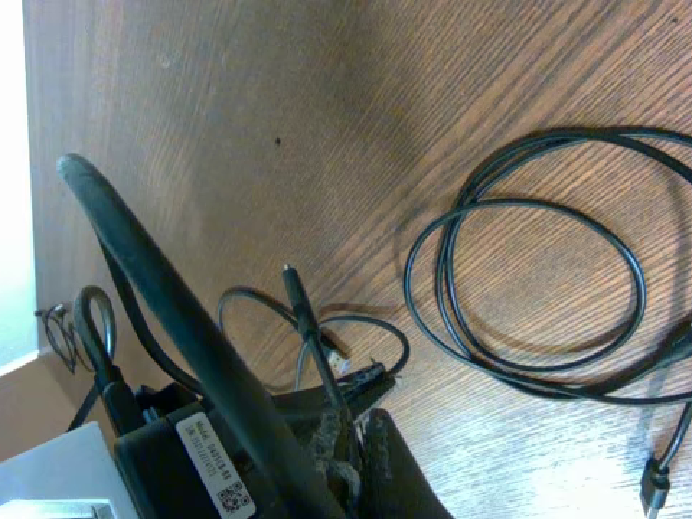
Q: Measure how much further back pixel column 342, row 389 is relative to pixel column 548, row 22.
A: 31 mm
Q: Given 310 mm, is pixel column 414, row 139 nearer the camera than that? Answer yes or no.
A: yes
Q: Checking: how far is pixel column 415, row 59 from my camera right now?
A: 212 mm
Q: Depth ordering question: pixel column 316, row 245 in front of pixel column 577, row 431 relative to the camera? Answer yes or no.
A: no
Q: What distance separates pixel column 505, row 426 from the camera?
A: 264 mm
